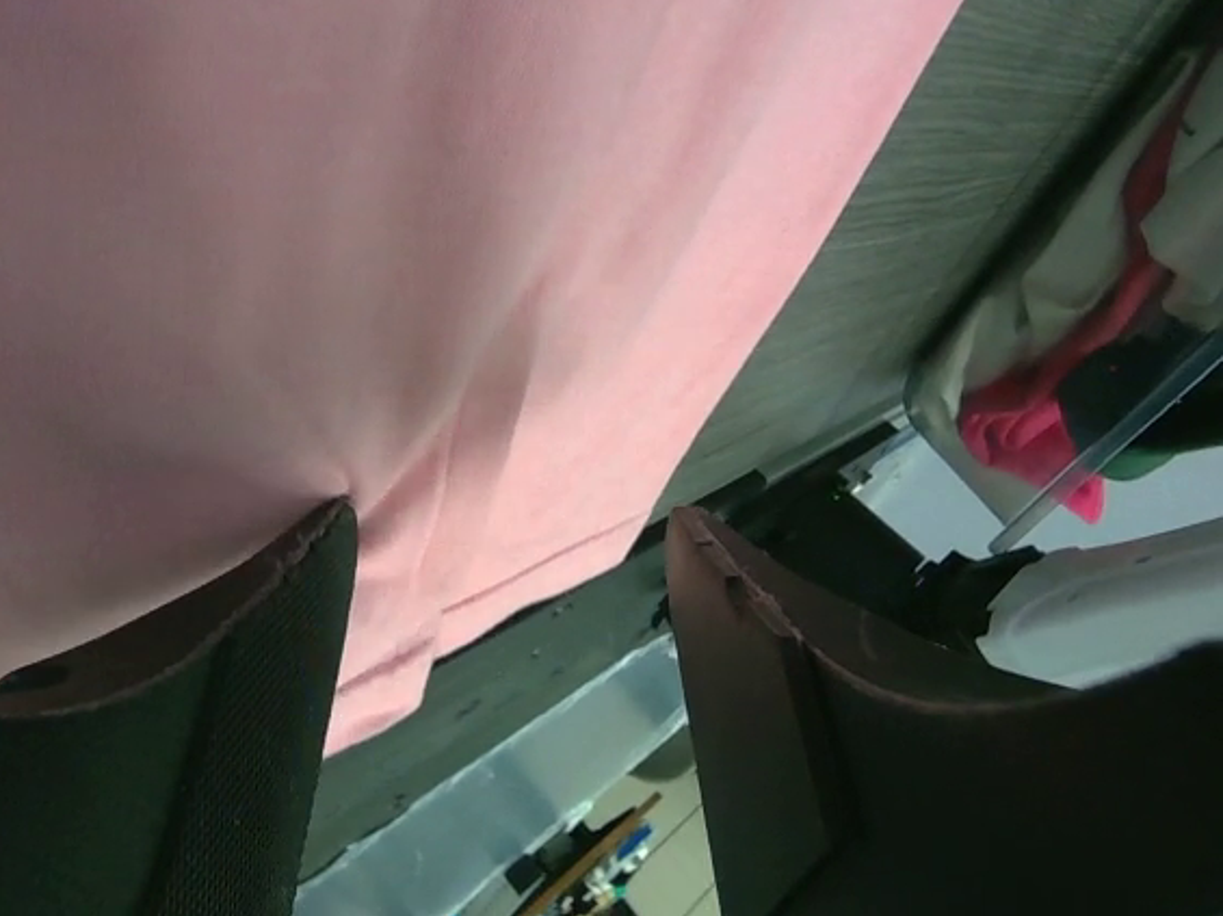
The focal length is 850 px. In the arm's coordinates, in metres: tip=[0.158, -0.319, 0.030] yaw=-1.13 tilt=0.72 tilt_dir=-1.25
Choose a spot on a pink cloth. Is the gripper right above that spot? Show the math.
Pink cloth: pixel (262, 198)
Going straight down, the gripper lands at: (456, 453)
Gap right in the image ≈ -0.020 m
Gap up in the image ≈ 0.070 m
Image right, in the arm's axes = (cos(yaw), sin(yaw)) = (cos(-1.13), sin(-1.13)) = (0.427, -0.904)
Image up, in the arm's axes = (-sin(yaw), cos(yaw)) = (0.904, 0.427)
Move = gap right * image right + gap up * image up = -0.020 * (0.427, -0.904) + 0.070 * (0.904, 0.427) = (0.055, 0.048) m
Goal = tip + move = (0.158, -0.319) + (0.055, 0.048) = (0.213, -0.271) m
Distance to move = sqrt(0.055^2 + 0.048^2) = 0.073 m
Lined up (within 0.02 m)? 0.073 >= 0.02, so no
